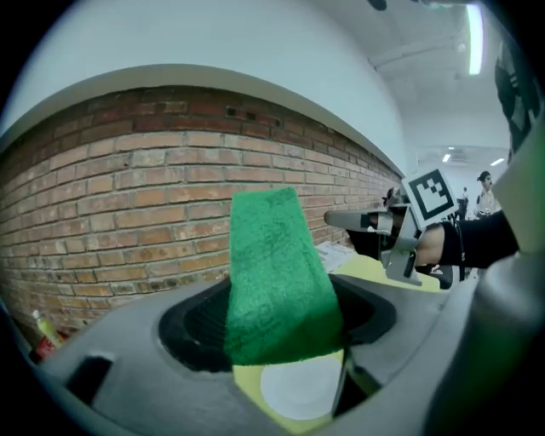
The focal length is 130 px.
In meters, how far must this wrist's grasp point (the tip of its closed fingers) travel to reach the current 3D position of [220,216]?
0.361

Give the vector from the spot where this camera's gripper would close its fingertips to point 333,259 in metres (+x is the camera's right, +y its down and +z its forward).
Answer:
(0.246, 0.134, 0.414)

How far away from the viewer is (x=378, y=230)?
156 millimetres

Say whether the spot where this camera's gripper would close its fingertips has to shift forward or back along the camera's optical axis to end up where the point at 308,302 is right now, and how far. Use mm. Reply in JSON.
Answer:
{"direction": "back", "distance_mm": 42}

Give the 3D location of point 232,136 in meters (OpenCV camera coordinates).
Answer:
(-0.149, -0.274, 0.387)

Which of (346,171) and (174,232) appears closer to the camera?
(174,232)

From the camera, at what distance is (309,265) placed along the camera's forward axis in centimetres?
8.3

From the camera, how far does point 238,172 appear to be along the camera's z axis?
1.381 ft

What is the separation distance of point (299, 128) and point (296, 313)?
65.9cm

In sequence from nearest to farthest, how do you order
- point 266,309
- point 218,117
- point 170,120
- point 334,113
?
1. point 266,309
2. point 170,120
3. point 218,117
4. point 334,113

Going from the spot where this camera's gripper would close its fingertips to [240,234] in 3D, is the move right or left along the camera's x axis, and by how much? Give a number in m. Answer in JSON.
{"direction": "left", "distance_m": 0.034}

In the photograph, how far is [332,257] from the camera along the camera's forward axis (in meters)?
0.540

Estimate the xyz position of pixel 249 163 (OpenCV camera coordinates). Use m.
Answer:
(-0.094, -0.192, 0.434)

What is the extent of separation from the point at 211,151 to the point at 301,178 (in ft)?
1.253

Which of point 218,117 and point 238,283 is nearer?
point 238,283

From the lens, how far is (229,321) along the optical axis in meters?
0.061

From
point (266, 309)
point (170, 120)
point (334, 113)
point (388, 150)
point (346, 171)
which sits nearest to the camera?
point (266, 309)

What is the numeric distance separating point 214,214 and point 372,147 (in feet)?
3.656

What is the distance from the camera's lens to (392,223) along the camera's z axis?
5.77 inches

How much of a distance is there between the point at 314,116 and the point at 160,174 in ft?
2.074

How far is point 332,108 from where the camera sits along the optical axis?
431 mm

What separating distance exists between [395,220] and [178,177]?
0.513m

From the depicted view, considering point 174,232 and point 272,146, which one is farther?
point 272,146

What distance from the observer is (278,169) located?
1.642 ft

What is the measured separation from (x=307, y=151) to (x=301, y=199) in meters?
0.236

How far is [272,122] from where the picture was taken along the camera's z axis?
0.449 m

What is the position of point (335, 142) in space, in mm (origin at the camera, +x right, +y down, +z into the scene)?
(361, -444, 667)
